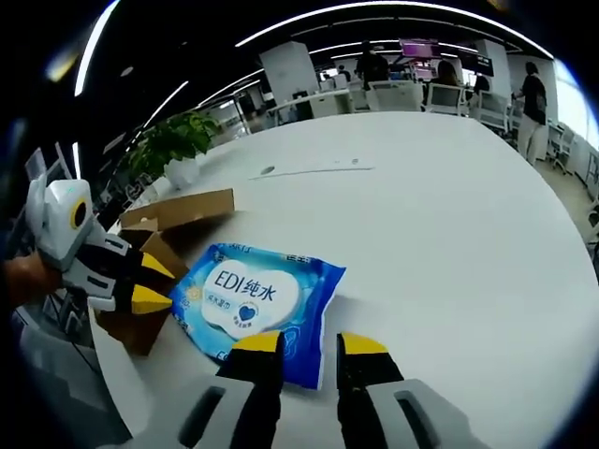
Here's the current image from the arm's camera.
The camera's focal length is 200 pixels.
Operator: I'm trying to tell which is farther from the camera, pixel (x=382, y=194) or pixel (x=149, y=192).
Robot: pixel (x=149, y=192)
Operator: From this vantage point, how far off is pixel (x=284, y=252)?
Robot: 0.240 m
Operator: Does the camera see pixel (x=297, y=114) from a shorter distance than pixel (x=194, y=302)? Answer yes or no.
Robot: no
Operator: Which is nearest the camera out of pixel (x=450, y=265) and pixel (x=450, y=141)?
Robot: pixel (x=450, y=265)
